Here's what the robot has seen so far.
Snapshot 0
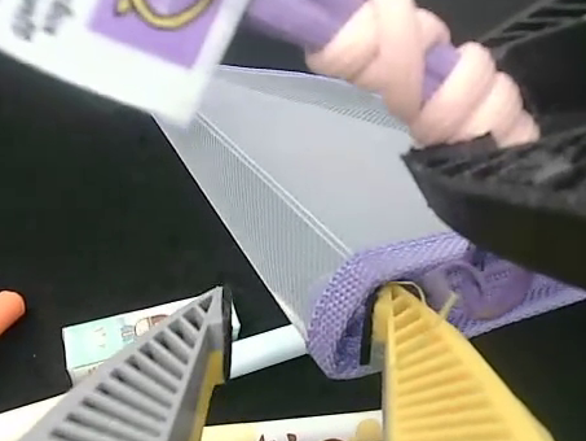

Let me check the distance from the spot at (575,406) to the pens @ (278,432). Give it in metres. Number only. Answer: 0.121
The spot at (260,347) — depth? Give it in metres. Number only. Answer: 0.223
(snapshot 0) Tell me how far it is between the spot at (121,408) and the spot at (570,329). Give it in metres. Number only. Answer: 0.225
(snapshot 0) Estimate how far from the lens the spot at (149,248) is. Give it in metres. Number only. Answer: 0.272
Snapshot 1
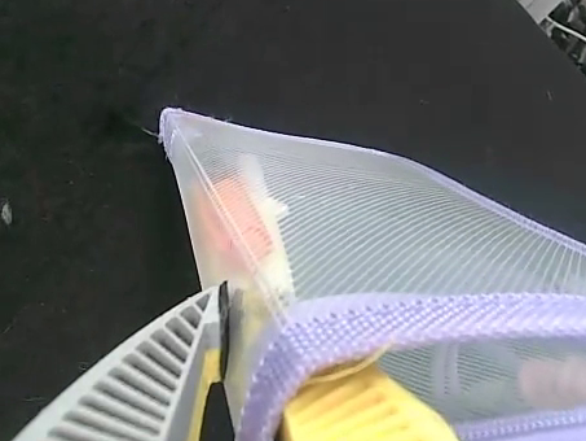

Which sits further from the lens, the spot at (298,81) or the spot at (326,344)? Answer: spot at (298,81)
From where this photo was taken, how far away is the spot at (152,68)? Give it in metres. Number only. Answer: 0.297
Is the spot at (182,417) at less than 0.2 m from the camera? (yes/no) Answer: Yes
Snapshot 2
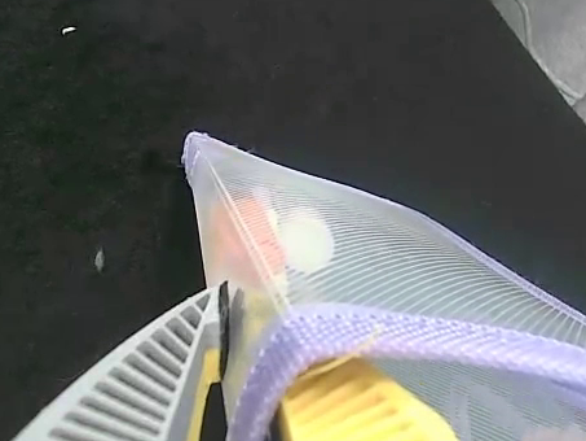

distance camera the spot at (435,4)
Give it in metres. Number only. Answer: 0.399
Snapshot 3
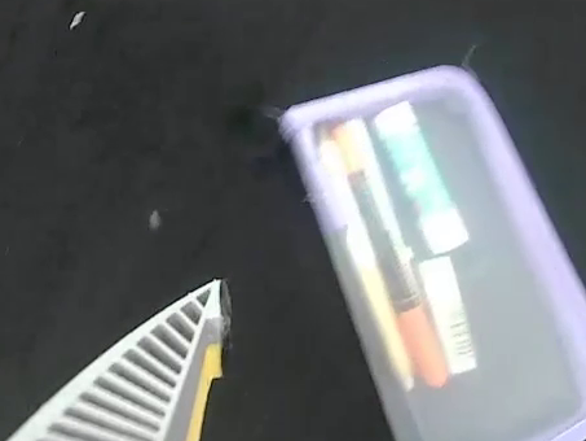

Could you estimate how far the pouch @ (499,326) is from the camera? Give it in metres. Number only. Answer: 0.333
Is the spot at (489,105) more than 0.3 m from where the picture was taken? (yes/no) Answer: Yes
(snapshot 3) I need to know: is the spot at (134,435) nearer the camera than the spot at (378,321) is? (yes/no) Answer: Yes
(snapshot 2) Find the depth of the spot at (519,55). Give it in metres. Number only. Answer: 0.424
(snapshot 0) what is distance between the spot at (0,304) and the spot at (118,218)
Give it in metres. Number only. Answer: 0.071
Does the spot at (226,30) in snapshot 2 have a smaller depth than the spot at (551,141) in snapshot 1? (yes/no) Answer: Yes
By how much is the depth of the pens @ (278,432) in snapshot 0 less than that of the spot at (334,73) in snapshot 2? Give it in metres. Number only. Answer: 0.144
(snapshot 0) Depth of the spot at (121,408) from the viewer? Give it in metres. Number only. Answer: 0.091
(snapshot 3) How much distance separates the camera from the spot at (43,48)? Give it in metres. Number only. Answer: 0.300
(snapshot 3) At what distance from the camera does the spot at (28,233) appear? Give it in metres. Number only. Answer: 0.284
